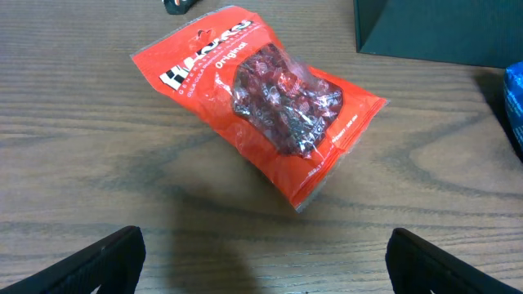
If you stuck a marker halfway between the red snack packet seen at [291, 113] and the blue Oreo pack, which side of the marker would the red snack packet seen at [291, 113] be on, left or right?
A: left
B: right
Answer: A
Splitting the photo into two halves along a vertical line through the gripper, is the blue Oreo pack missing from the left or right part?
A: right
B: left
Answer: B
